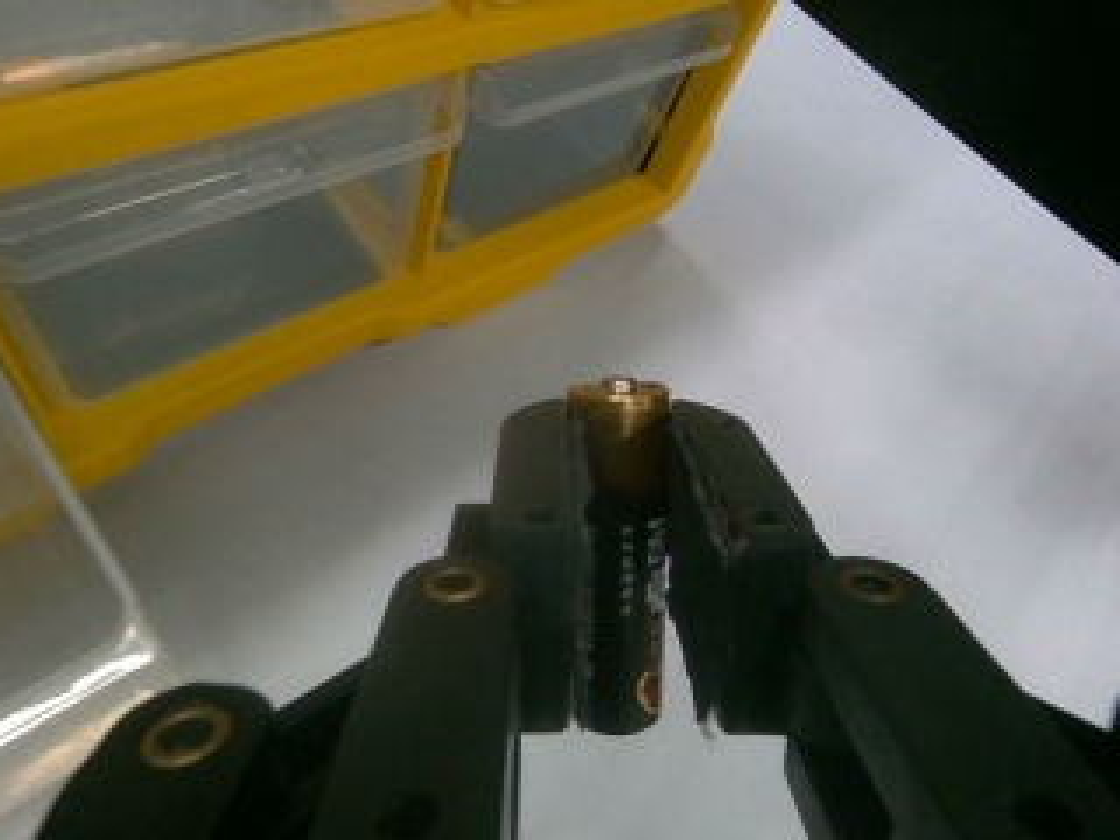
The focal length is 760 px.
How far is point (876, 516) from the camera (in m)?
0.297
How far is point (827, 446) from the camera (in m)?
0.308
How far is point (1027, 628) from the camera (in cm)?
28.9
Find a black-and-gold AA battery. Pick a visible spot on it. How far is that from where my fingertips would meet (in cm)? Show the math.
Where the fingertips would meet: pixel (611, 471), depth ~ 11.4 cm
Black-and-gold AA battery: pixel (621, 407), depth ~ 9.0 cm
Ahead = object depth - fingertip depth = 9.0 - 11.4 = -2.4 cm
Right of the fingertips ~ -0.1 cm
Down from the fingertips ~ -0.9 cm
Total distance = sqrt(ahead**2 + right**2 + down**2) = sqrt((-2.4)**2 + (-0.1)**2 + (-0.9)**2) = 2.6 cm
